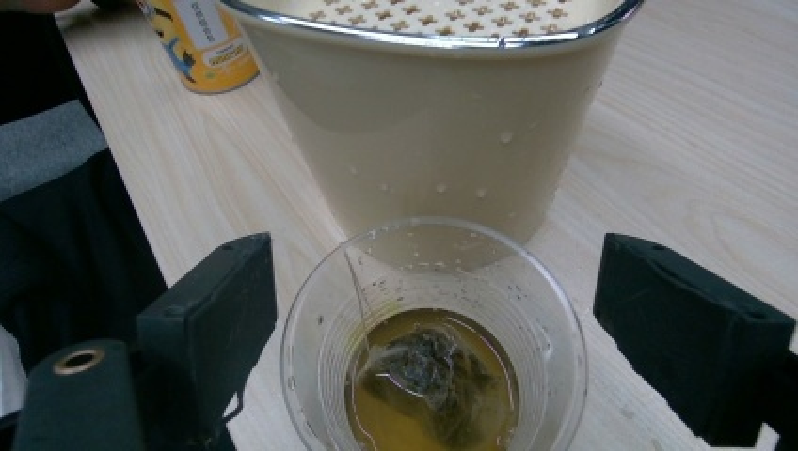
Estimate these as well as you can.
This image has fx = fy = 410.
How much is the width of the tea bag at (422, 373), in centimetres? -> 3.7 cm
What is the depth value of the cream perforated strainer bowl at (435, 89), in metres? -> 0.114 m
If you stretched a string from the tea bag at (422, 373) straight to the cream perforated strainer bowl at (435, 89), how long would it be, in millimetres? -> 92 mm
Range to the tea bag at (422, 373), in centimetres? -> 13.9 cm
